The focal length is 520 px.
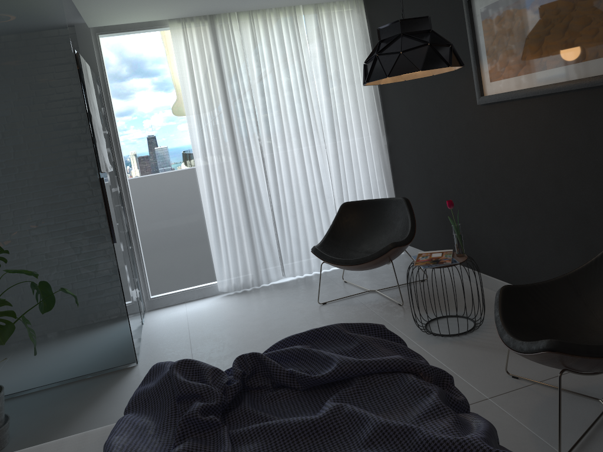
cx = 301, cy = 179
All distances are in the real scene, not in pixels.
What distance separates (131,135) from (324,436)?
3.72 metres

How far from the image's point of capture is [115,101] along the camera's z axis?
14.9ft

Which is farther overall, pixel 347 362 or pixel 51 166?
pixel 51 166

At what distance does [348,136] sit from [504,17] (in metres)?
2.07

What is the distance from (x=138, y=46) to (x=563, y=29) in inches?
133

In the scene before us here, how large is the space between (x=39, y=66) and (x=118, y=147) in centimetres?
134

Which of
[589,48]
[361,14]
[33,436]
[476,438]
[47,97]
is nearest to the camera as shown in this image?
[476,438]

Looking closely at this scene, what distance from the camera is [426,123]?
4.26m

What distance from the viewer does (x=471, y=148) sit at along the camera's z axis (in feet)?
12.1

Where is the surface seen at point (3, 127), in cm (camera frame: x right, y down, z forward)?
(-184, -32, 321)

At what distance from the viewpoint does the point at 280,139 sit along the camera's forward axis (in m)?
4.81

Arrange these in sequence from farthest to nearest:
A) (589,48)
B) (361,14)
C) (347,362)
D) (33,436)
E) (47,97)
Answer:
(361,14) → (47,97) → (33,436) → (589,48) → (347,362)

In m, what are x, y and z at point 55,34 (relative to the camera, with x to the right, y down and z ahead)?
(-1.54, -0.91, 3.26)

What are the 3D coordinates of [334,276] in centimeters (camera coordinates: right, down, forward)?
(30, 89, 475)

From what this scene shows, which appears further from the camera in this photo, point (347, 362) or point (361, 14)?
point (361, 14)

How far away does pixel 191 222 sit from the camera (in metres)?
4.76

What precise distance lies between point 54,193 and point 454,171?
9.25 ft

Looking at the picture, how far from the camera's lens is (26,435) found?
2.77 meters

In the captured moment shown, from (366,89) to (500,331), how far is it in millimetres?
3114

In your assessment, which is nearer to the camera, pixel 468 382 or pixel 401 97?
pixel 468 382

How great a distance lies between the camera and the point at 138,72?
15.0 ft

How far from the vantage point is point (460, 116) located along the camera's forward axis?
3755 mm

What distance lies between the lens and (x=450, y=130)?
3924 mm
